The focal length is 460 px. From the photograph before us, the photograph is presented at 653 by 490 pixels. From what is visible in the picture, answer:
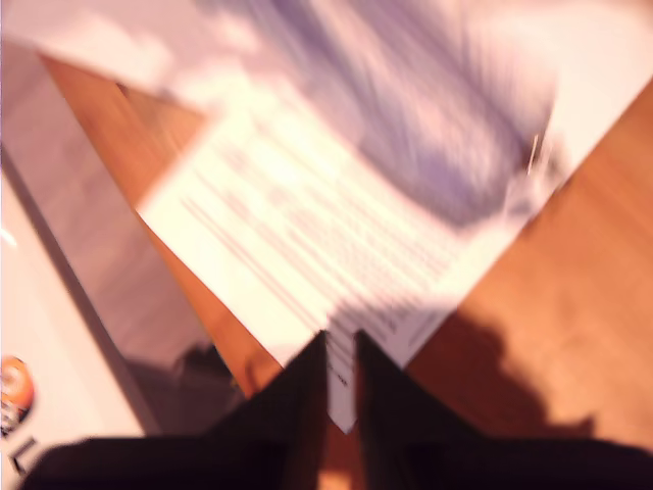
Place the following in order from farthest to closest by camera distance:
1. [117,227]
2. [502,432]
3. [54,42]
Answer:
[54,42], [117,227], [502,432]

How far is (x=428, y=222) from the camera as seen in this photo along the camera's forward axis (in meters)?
0.280

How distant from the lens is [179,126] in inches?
13.69

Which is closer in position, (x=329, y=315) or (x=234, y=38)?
(x=329, y=315)

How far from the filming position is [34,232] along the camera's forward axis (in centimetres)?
35.5

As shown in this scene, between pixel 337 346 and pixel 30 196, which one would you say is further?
pixel 30 196

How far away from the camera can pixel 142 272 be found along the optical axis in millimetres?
323

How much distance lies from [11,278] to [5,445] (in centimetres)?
11.9

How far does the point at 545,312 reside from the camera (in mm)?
251

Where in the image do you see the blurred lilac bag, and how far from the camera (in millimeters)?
(408, 112), 300 millimeters

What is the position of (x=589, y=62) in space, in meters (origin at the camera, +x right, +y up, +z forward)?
(0.153, 0.110, 0.277)

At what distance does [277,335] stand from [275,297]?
24 mm

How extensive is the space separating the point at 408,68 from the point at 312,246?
0.134m

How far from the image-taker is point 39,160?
376 millimetres

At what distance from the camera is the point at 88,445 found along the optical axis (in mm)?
56

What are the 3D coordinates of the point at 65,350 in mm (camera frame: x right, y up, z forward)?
(-181, -70, 315)

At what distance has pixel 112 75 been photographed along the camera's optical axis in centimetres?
37.8

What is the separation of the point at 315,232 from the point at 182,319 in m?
0.106
